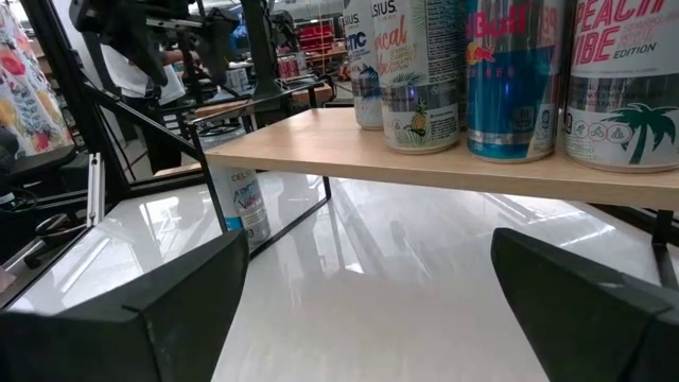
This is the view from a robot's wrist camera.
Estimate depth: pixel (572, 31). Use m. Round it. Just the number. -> 0.19
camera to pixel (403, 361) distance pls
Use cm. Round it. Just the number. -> 27
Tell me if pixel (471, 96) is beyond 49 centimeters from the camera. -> no
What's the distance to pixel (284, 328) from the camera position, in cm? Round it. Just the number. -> 32
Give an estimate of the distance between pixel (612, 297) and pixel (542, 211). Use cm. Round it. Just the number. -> 42
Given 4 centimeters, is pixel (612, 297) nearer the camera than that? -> no
